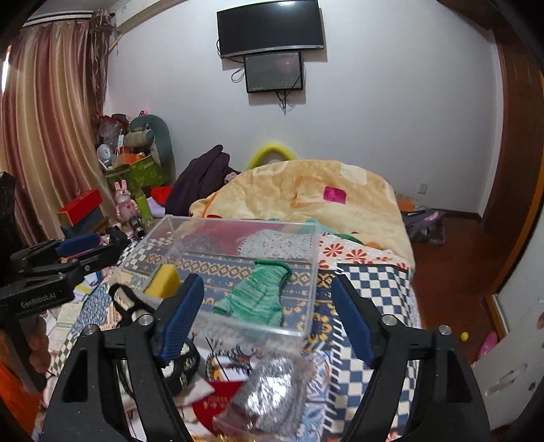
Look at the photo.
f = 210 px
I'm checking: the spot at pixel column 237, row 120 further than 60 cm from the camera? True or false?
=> True.
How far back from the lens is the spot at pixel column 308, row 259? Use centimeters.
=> 32.0 cm.
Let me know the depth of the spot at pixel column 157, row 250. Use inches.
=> 12.1 in.
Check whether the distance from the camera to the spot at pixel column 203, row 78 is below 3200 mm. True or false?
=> True.
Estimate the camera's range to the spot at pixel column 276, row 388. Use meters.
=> 0.149 m.
